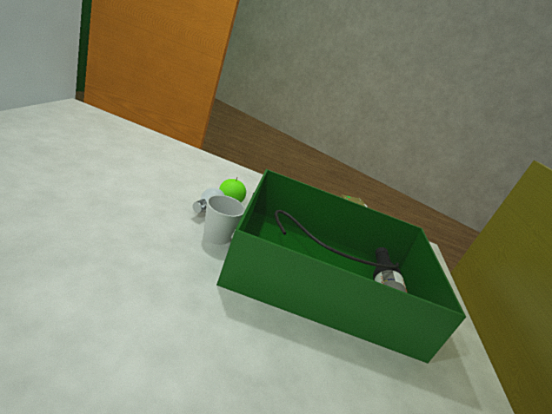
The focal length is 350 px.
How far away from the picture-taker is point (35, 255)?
531mm

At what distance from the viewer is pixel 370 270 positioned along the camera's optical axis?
81.5 cm

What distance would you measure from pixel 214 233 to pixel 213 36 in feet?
4.055

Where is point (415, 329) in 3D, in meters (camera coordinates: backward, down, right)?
(-0.587, 0.208, 0.236)

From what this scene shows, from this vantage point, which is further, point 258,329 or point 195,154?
point 195,154

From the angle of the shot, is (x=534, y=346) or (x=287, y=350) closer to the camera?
(x=287, y=350)

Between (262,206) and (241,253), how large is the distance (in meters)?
0.301

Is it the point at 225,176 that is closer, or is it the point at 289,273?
the point at 289,273

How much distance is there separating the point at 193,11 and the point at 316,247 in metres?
1.312

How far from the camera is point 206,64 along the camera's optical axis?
1645 millimetres

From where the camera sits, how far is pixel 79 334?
1.466 feet

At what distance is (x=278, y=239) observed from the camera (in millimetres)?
797

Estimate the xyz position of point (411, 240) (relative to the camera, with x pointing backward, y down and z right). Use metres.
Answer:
(-0.843, 0.083, 0.330)

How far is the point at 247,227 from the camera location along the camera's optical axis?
794 mm

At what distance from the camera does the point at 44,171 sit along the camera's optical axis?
724 millimetres

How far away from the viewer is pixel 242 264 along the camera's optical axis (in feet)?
1.901

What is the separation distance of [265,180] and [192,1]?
116.6 centimetres
